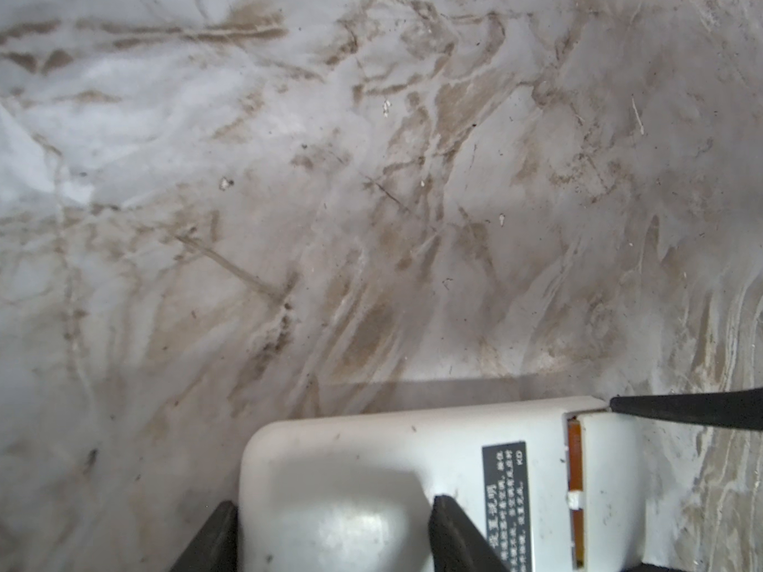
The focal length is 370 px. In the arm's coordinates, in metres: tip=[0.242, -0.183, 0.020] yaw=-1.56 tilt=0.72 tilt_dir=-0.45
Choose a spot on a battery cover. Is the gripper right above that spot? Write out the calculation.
Battery cover: pixel (613, 490)
Going straight down, the gripper lands at: (329, 525)
Error right in the image ≈ 0.095 m
Error up in the image ≈ 0.000 m
Image right, in the arm's axes = (cos(yaw), sin(yaw)) = (cos(-1.56), sin(-1.56)) = (0.011, -1.000)
Image up, in the arm's axes = (-sin(yaw), cos(yaw)) = (1.000, 0.011)
Move = error right * image right + error up * image up = 0.095 * (0.011, -1.000) + 0.000 * (1.000, 0.011) = (0.001, -0.095) m
Target = tip + move = (0.242, -0.183) + (0.001, -0.095) = (0.243, -0.278) m
Length of the move = sqrt(0.001^2 + (-0.095)^2) = 0.095 m
Lined up (within 0.02 m)? 0.095 >= 0.02, so no
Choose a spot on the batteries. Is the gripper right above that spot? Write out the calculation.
Batteries: pixel (573, 450)
Going straight down, the gripper lands at: (329, 525)
Error right in the image ≈ 0.079 m
Error up in the image ≈ 0.012 m
Image right, in the arm's axes = (cos(yaw), sin(yaw)) = (cos(-1.56), sin(-1.56)) = (0.011, -1.000)
Image up, in the arm's axes = (-sin(yaw), cos(yaw)) = (1.000, 0.011)
Move = error right * image right + error up * image up = 0.079 * (0.011, -1.000) + 0.012 * (1.000, 0.011) = (0.013, -0.079) m
Target = tip + move = (0.242, -0.183) + (0.013, -0.079) = (0.255, -0.262) m
Length of the move = sqrt(0.013^2 + (-0.079)^2) = 0.080 m
Lined up (within 0.02 m)? 0.080 >= 0.02, so no
